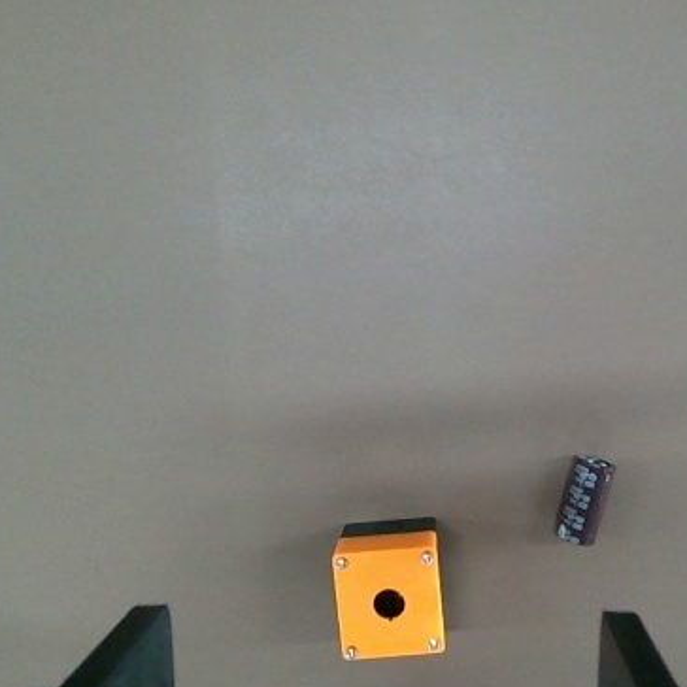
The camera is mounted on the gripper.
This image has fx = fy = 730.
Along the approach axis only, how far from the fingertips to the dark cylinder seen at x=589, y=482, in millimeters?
367
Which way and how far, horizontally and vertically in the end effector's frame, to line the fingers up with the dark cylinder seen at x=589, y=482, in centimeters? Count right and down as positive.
(12.4, 7.1)
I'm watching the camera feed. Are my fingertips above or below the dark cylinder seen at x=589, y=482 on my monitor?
below
